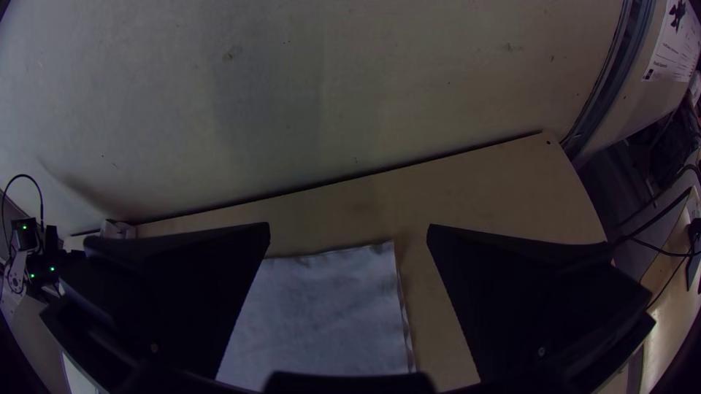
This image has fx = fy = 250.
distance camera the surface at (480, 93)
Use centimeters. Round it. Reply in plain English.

Looking through the camera, the surface at (480, 93) is about 24 cm away.

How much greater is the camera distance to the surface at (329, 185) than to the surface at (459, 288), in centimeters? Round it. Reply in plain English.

Behind the surface at (459, 288), at a greater camera distance, sits the surface at (329, 185), by 23 cm.

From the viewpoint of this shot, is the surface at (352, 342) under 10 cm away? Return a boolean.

False

